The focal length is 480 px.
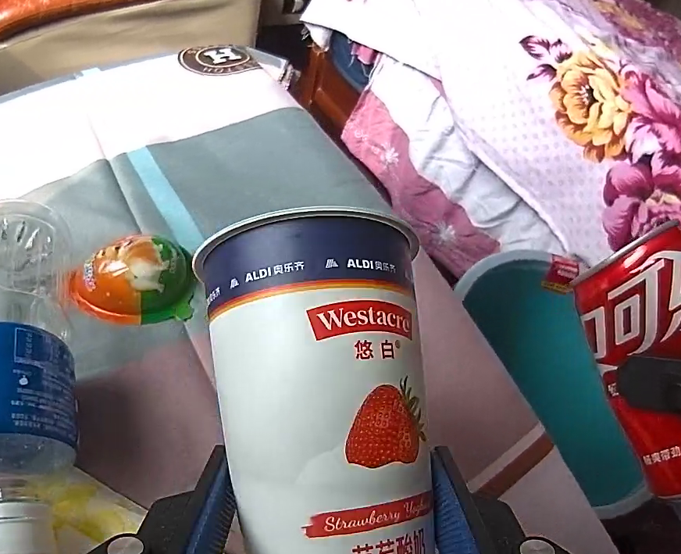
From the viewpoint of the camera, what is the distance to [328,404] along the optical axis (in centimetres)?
8.9

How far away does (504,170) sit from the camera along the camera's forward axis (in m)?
0.53

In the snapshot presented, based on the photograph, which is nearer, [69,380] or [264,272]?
[264,272]

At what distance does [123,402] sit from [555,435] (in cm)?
46.1

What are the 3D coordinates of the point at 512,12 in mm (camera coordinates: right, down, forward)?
(204, -322, 487)

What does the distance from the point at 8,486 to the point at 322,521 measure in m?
0.13

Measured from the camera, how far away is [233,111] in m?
0.35

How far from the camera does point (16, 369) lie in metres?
0.14

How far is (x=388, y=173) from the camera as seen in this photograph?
29.89 inches

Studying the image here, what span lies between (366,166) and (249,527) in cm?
78.0

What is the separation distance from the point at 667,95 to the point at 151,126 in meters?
0.50

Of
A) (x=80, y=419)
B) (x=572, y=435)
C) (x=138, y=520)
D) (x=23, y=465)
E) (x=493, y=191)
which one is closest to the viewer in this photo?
(x=23, y=465)

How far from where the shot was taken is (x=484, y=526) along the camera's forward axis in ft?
0.27

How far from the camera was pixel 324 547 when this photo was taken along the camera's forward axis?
0.265 ft

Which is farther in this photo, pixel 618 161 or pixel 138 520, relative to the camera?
pixel 618 161

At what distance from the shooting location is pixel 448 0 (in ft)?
1.72

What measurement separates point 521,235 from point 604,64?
0.24m

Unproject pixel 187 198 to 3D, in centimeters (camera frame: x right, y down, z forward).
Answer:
(-9.4, -5.0, 28.5)

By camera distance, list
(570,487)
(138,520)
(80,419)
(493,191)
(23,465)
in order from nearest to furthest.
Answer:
(23,465)
(138,520)
(80,419)
(570,487)
(493,191)

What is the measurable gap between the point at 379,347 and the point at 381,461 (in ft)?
0.07

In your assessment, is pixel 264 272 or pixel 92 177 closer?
pixel 264 272

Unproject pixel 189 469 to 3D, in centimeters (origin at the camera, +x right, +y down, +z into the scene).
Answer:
(-6.6, 8.2, 18.9)

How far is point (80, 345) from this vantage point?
0.701ft
